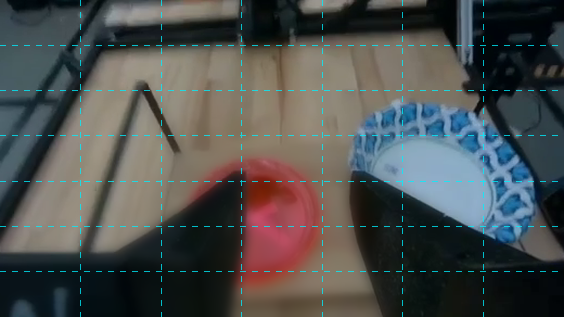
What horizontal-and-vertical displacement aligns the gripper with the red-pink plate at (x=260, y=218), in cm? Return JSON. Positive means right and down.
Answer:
{"right_cm": -2.5, "down_cm": 18.5}
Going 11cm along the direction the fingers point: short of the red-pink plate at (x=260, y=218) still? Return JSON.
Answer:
{"value": true}
